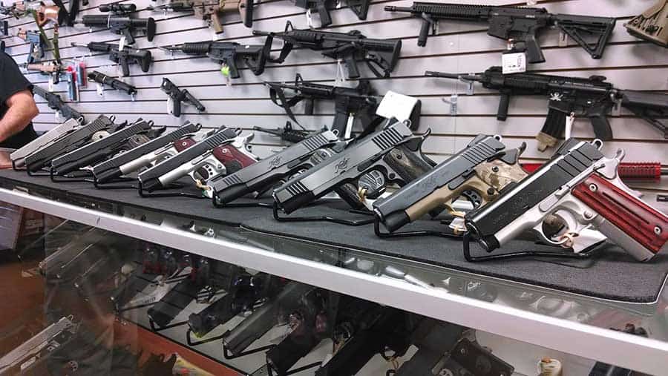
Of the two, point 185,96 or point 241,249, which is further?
point 185,96

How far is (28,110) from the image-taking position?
305cm

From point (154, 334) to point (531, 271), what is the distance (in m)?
1.74

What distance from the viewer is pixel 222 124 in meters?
3.18

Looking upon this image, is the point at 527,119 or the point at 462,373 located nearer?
the point at 462,373

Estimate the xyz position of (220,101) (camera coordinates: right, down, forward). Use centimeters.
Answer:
(-84, -64, 319)

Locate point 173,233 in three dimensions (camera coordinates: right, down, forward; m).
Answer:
(-0.53, 0.15, 1.43)

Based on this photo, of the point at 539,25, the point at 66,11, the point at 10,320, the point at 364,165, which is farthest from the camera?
the point at 66,11

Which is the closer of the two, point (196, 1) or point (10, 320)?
point (10, 320)

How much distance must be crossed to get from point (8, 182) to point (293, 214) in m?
1.88

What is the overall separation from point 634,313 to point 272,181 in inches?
47.3

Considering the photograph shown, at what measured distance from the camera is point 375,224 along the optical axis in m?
1.23

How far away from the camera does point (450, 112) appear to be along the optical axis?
7.26ft

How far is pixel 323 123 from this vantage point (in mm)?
2680

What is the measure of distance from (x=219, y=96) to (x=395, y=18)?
148 cm

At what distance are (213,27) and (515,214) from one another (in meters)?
2.77

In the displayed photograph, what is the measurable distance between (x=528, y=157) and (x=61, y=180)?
8.14 feet

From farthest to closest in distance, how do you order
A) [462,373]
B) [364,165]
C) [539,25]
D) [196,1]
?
1. [196,1]
2. [539,25]
3. [364,165]
4. [462,373]

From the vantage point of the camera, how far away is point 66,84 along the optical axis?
461 cm

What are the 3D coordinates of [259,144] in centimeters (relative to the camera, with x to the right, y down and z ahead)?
(-52, -30, 300)

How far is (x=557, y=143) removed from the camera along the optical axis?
6.32ft

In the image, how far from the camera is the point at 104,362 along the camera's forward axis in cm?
207

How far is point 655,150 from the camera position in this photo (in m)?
1.76
